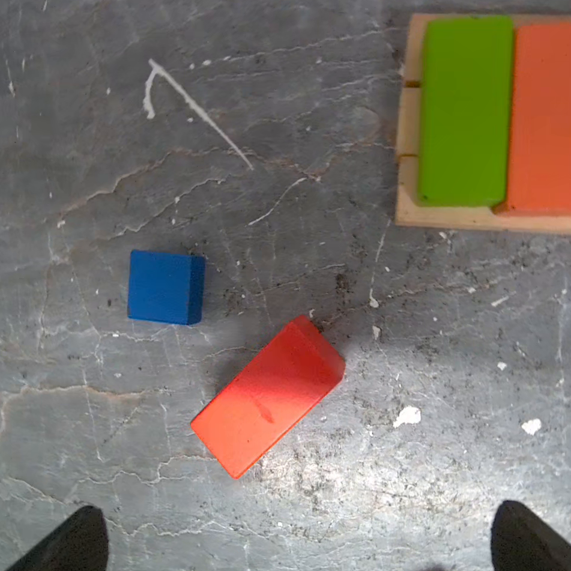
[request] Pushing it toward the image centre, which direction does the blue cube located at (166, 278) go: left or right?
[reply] Right.
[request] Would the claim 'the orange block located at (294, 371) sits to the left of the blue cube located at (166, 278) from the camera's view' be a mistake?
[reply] Yes.
